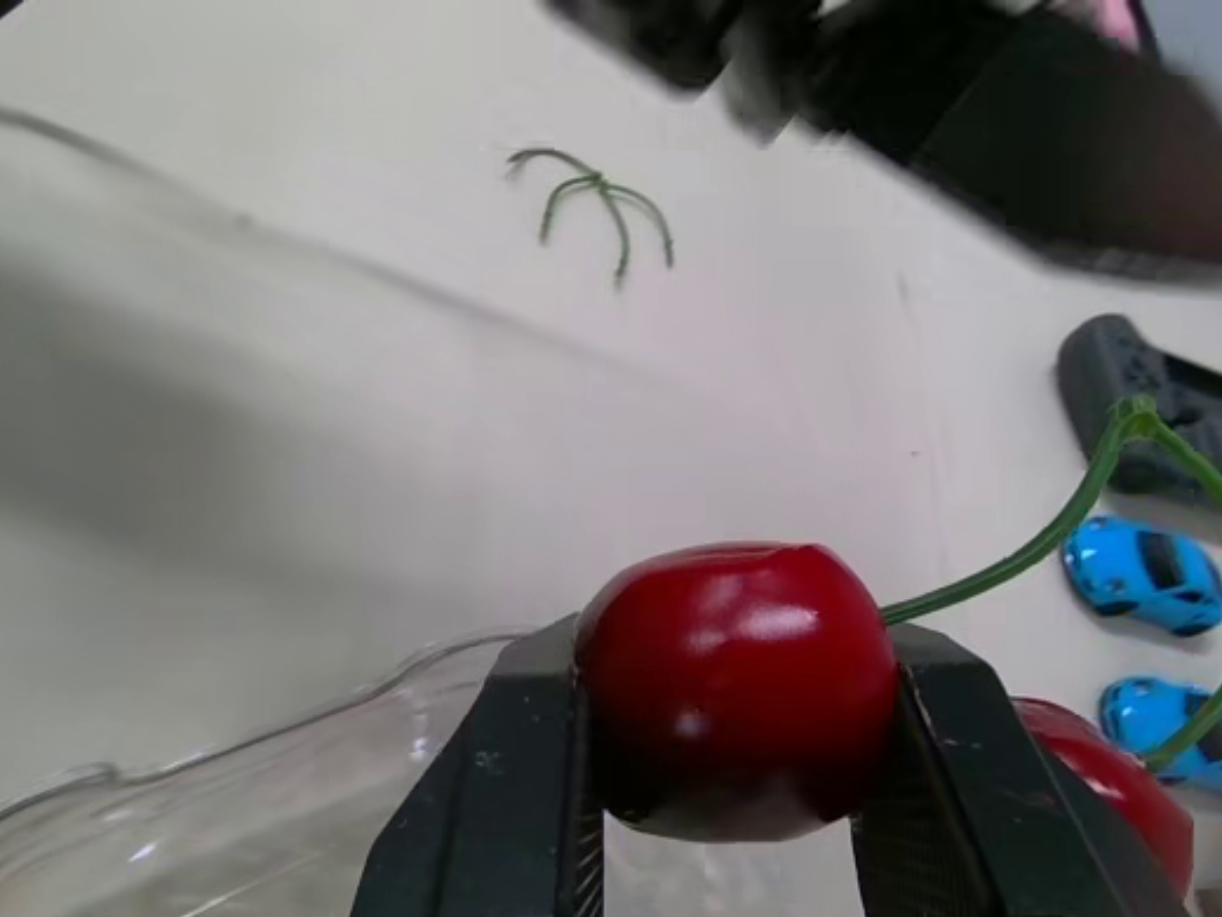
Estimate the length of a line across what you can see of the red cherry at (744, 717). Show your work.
True span ~ 2.6 cm
Endpoints: (720, 546), (762, 840)
Span in pixels = sqrt((762 - 720)**2 + (840 - 546)**2) = 297 px
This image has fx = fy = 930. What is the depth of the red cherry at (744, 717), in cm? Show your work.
Depth = focal length * true span / span in pixels = 930 * 2.6 / 297 = 8.1 cm
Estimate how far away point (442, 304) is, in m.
0.309
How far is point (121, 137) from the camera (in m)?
0.279
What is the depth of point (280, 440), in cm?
26.2
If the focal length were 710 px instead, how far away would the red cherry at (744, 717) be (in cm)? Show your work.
Depth = focal length * true span / span in pixels = 710 * 2.6 / 297 = 6.2 cm
